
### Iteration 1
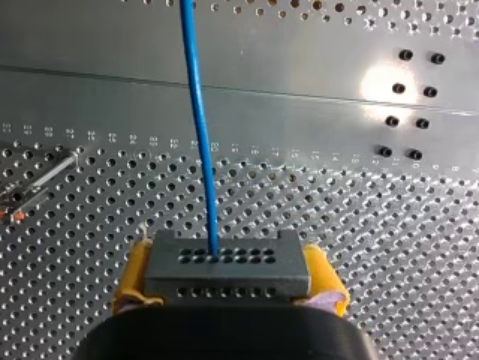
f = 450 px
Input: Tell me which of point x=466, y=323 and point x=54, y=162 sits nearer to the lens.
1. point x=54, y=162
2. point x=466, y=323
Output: 1
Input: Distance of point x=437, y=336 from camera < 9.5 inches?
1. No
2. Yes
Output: 1
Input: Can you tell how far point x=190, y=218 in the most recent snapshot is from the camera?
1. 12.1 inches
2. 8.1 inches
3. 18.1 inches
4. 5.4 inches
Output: 3

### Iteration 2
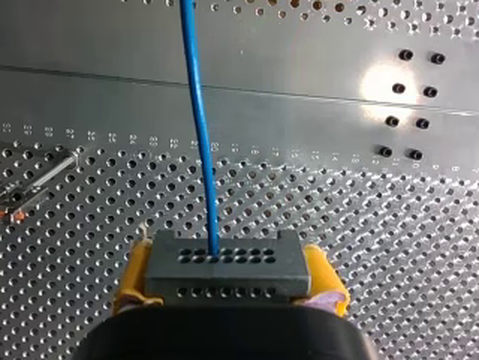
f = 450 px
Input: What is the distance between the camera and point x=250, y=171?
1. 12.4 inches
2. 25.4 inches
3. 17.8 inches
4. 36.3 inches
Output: 3

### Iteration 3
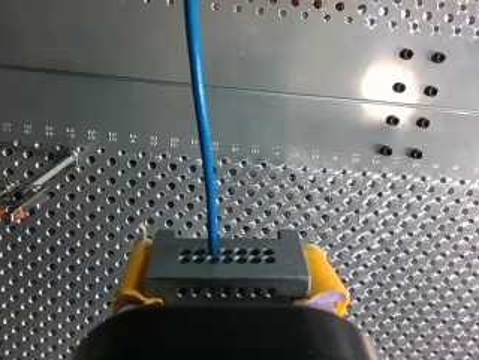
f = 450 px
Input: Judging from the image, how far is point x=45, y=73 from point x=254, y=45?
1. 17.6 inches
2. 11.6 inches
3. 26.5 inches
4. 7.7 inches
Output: 4

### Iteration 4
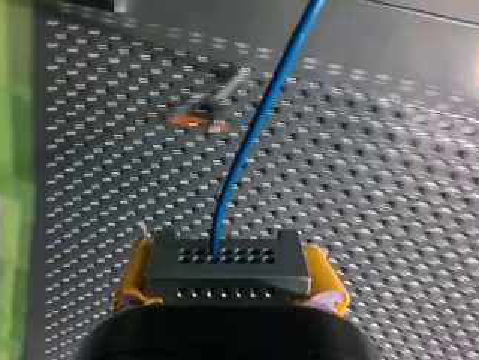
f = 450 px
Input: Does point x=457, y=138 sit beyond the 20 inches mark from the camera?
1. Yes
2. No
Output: 2
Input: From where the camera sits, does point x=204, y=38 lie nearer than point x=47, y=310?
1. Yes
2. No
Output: 1
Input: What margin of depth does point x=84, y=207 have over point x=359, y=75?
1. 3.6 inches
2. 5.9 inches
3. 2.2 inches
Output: 1

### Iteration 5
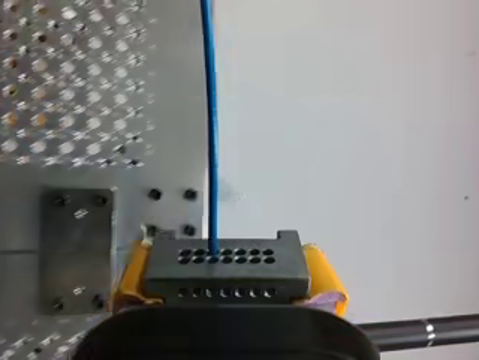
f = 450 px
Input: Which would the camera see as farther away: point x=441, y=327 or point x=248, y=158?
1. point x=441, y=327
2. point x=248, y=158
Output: 1
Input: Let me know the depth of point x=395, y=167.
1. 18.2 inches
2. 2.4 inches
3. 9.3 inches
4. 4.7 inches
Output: 1
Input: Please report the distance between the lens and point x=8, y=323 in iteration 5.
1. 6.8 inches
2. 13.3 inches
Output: 2
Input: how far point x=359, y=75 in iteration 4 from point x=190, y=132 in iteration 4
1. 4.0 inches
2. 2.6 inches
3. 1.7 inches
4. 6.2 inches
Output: 4
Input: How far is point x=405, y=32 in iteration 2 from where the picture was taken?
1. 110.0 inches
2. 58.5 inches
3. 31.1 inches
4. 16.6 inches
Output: 4
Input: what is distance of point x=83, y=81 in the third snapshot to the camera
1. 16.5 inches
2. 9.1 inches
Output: 1
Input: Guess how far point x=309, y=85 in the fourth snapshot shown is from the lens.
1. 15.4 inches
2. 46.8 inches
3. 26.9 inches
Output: 1
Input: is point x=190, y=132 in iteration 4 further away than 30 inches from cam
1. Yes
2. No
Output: 2
